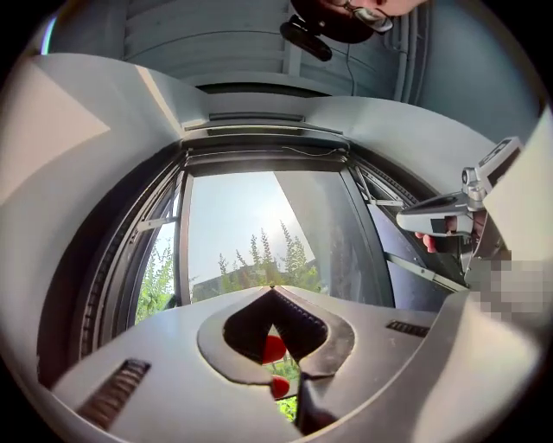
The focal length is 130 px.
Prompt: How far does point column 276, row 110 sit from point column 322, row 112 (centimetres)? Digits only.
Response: 37.0

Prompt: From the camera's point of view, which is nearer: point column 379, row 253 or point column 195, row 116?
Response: point column 379, row 253

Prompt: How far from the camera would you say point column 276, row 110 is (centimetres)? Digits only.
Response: 83.4

